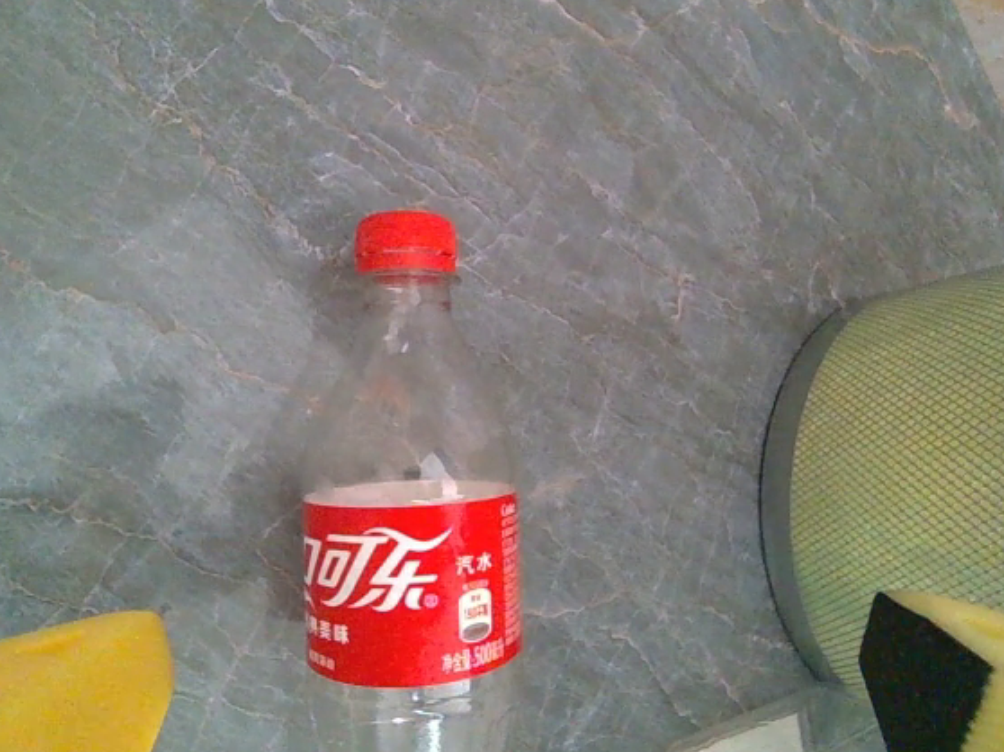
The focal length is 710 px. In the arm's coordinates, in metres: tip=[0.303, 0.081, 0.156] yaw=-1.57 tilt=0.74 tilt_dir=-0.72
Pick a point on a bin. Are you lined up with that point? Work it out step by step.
Bin: at (945, 456)
Going straight down, the gripper lands at: (307, 530)
Offset right in the picture ~ 0.212 m
Offset up in the picture ~ 0.014 m
Picture right, in the arm's axes = (cos(yaw), sin(yaw)) = (cos(-1.57), sin(-1.57)) = (0.001, -1.000)
Picture up, in the arm's axes = (-sin(yaw), cos(yaw)) = (1.000, 0.001)
Move = offset right * picture right + offset up * picture up = 0.212 * (0.001, -1.000) + 0.014 * (1.000, 0.001) = (0.014, -0.212) m
New position = tip + move = (0.303, 0.081) + (0.014, -0.212) = (0.317, -0.131) m
Distance to move = sqrt(0.014**2 + (-0.212)**2) = 0.212 m
Lined up (within 0.02 m)? 0.212 >= 0.02, so no
